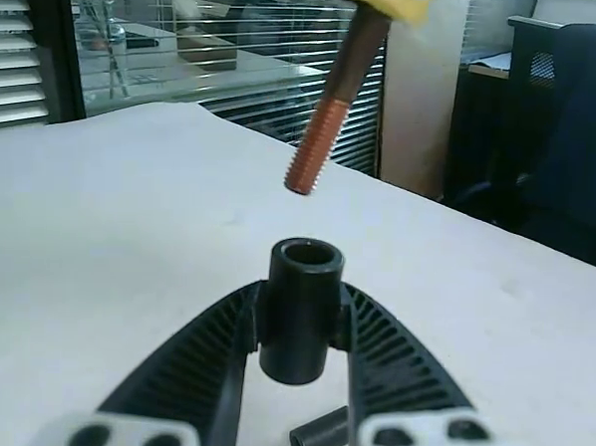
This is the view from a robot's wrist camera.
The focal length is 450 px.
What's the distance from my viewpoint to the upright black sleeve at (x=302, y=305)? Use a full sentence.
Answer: Along the camera's viewing axis, the upright black sleeve at (x=302, y=305) is 11.9 cm out.
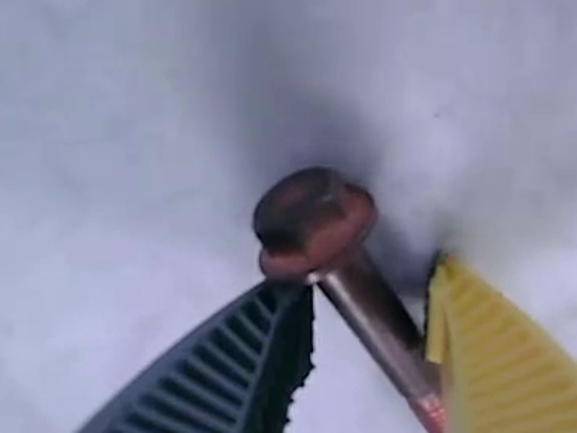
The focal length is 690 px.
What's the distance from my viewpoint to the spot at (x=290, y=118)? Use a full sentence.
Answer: Along the camera's viewing axis, the spot at (x=290, y=118) is 11.1 cm out.
